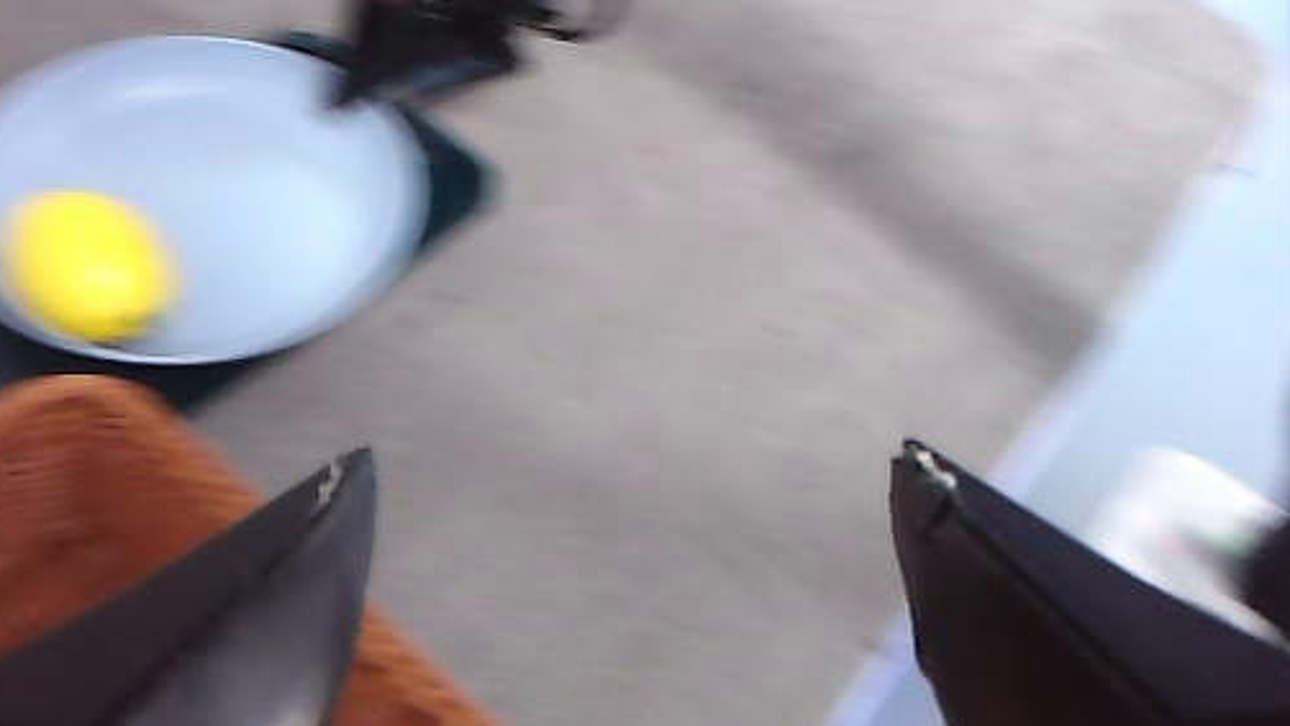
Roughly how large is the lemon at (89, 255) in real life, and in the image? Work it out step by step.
True span ≈ 6.4 cm
Edge pixels: (89, 193), (89, 339)
Span in pixels = 339 − 193 = 146 px
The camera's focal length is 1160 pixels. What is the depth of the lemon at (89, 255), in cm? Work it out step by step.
Depth = focal length × true span ÷ span in pixels = 1160 × 6.4 ÷ 146 = 50.8 cm
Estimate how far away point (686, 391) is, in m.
0.566
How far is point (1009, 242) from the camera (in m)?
0.684
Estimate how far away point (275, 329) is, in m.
0.539
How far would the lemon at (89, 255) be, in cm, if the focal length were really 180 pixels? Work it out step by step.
Depth = focal length × true span ÷ span in pixels = 180 × 6.4 ÷ 146 = 7.9 cm
